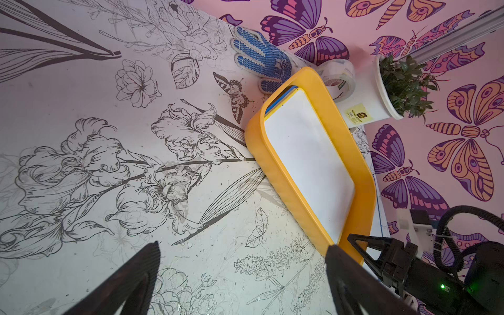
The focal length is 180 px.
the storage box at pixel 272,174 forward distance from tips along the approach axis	0.19 metres
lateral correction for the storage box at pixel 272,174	right
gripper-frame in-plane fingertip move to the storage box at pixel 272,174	right by 0.05 metres, down by 0.08 metres
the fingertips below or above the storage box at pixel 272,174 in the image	below
